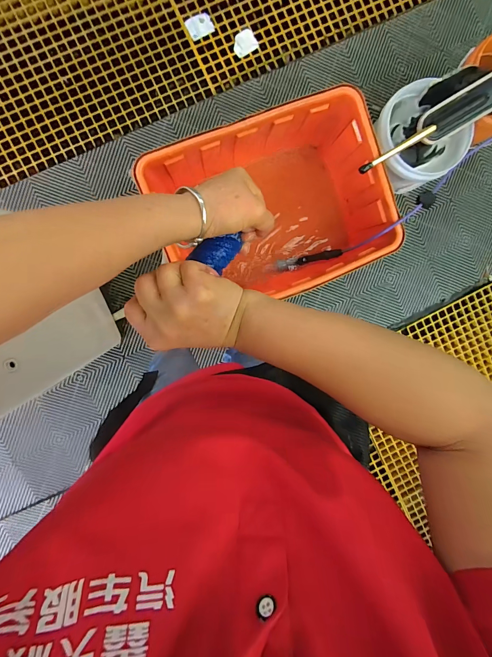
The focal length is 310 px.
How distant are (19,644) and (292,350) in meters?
0.212

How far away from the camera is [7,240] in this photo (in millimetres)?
185

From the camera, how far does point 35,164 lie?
48.01 inches

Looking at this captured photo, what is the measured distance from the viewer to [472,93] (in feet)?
2.763

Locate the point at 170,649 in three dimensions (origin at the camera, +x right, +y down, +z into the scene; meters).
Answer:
(-0.032, 0.137, 0.151)

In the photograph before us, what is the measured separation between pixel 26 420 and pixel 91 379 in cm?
29.9

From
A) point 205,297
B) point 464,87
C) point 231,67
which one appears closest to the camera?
point 205,297

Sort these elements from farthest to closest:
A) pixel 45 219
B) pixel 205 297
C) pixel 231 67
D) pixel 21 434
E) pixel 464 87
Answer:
pixel 21 434
pixel 231 67
pixel 464 87
pixel 205 297
pixel 45 219

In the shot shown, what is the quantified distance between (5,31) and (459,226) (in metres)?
2.037

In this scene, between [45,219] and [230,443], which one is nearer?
[45,219]

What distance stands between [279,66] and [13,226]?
57.62 inches

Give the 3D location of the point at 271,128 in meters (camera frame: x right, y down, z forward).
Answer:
(0.088, -0.675, 0.975)

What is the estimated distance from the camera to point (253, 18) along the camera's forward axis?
1.148 metres

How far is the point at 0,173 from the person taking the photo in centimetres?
121.7

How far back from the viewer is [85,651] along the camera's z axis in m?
0.142

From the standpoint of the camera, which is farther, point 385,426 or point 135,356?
point 135,356

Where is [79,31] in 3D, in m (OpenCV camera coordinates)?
(-0.654, -1.178, 1.138)

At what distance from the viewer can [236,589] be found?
18.1cm

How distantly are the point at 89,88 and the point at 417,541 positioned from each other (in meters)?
1.630

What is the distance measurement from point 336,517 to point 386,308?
4.458ft

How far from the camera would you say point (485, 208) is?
1325 millimetres

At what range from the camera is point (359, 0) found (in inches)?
44.98

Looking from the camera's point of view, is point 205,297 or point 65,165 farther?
point 65,165
